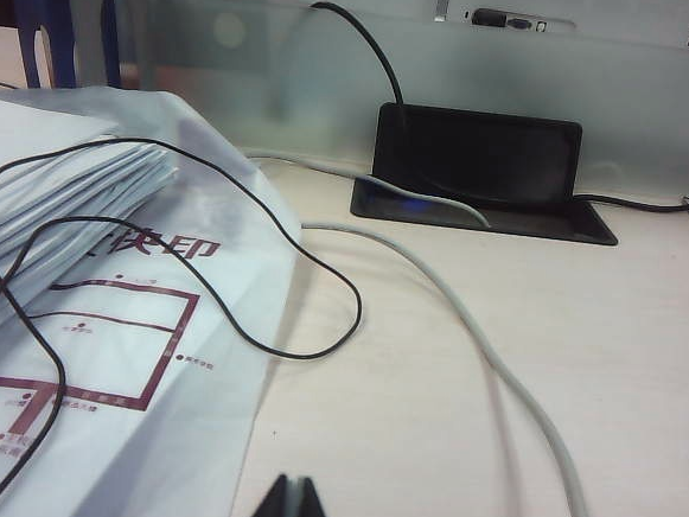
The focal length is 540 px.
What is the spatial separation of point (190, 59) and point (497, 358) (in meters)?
0.49

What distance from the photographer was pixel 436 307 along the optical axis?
0.41 m

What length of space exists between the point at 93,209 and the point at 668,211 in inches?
23.11

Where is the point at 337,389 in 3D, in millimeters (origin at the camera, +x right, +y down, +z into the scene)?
(-4, 80, 328)

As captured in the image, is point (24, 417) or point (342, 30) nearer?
point (24, 417)

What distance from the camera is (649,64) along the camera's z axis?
0.59 m

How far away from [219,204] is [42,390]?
21.5 centimetres

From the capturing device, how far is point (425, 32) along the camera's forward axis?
1.948 ft

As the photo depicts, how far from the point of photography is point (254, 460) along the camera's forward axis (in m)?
0.28

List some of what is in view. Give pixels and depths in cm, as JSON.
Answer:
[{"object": "plastic bag", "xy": [112, 376], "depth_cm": 28.7}]

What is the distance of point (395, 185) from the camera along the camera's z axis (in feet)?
2.02

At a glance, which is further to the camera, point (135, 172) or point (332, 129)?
point (332, 129)

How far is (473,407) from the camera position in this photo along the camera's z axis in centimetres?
32.4

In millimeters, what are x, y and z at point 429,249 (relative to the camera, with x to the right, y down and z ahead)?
(78, -8, 494)

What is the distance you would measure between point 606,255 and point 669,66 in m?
0.24

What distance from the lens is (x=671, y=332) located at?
40.8 centimetres

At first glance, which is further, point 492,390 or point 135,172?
point 135,172

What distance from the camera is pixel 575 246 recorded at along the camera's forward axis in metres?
0.52
